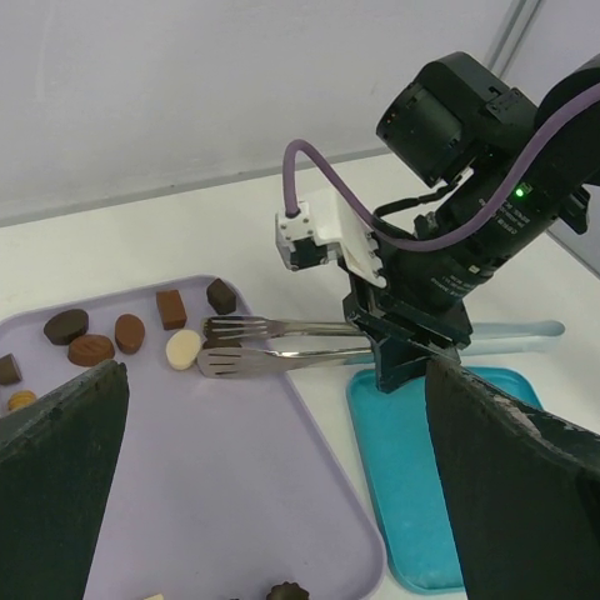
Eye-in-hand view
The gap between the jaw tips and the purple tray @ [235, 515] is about 26.9cm.
